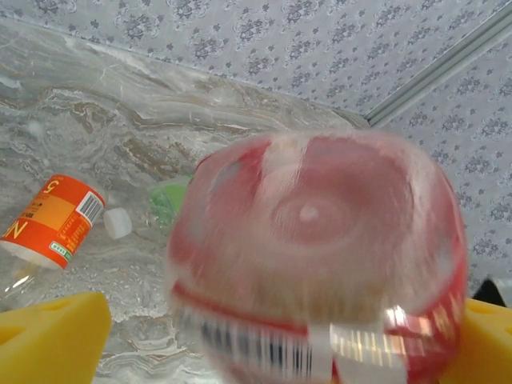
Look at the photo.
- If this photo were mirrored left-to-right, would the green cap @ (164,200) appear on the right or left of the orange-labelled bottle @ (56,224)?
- left
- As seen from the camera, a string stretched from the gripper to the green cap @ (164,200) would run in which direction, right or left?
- left
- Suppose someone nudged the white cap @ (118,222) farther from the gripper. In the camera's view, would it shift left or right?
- left
